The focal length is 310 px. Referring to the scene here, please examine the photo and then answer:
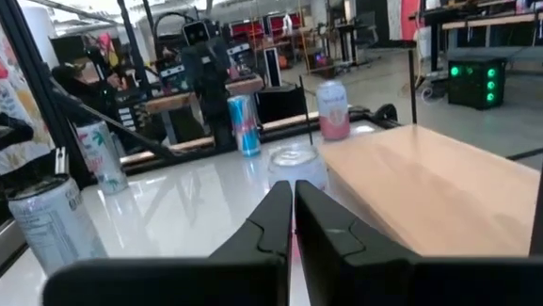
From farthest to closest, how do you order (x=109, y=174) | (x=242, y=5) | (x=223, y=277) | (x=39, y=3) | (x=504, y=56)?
(x=242, y=5), (x=39, y=3), (x=504, y=56), (x=109, y=174), (x=223, y=277)

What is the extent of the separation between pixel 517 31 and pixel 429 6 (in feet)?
3.603

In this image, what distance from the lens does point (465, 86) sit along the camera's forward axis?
310.6cm

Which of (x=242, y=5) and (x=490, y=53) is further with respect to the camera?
(x=242, y=5)

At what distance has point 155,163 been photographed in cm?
74.0

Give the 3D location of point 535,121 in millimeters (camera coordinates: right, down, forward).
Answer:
(2046, -242, 2398)

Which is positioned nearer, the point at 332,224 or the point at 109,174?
the point at 332,224

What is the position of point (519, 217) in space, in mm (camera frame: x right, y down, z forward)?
(229, 59, 287)

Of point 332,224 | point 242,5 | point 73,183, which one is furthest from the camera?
point 242,5

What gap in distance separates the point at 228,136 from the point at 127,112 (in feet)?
5.004

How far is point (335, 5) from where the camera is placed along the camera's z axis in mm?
4597

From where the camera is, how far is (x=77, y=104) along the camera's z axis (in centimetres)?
66.5

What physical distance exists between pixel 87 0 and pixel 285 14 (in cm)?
256.2

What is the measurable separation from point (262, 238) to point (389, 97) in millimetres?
3650

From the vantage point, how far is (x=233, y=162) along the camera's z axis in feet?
2.246

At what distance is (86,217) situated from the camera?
1.014 feet

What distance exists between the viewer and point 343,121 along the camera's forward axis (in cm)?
68.4

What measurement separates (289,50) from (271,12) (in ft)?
1.920

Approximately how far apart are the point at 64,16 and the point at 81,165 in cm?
379.8

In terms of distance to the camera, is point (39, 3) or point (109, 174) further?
point (39, 3)

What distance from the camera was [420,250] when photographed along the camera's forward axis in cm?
27.1

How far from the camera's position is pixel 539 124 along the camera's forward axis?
7.653 feet

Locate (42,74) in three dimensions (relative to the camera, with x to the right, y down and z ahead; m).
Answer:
(-0.496, -0.169, 0.636)
